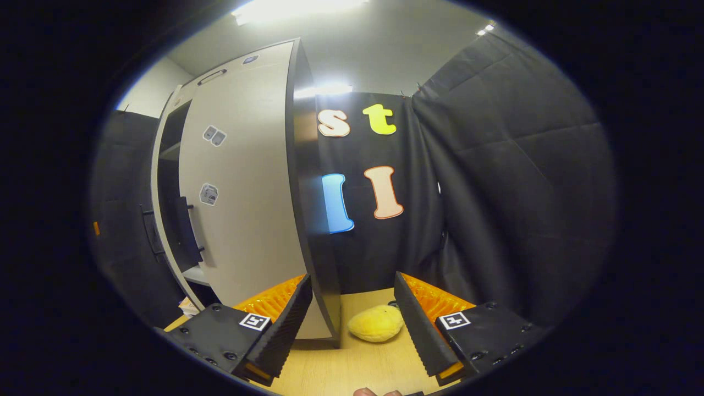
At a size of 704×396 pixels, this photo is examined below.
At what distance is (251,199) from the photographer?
27.2cm

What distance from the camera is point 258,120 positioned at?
0.26 m

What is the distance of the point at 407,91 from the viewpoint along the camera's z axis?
3.656ft

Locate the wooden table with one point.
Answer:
(341,373)

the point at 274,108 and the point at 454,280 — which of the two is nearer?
the point at 274,108

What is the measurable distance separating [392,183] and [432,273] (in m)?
0.67

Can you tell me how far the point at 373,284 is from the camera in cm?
90.4

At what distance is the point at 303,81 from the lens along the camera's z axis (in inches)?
13.32

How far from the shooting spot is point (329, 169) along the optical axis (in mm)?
883

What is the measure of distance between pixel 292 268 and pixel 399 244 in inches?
29.49

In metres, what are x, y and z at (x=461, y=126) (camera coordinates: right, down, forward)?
(0.510, -0.406, 0.638)

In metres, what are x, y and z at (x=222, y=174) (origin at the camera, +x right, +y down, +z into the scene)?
(-0.237, -0.058, 0.250)

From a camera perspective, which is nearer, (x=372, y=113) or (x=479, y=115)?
(x=479, y=115)

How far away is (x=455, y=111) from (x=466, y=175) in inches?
14.43

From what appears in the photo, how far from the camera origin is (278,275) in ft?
0.97

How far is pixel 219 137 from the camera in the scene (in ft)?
0.79

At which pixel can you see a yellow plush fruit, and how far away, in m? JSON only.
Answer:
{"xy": [377, 323], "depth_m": 0.420}

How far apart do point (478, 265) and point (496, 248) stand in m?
0.16

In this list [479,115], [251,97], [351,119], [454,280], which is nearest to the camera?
[251,97]
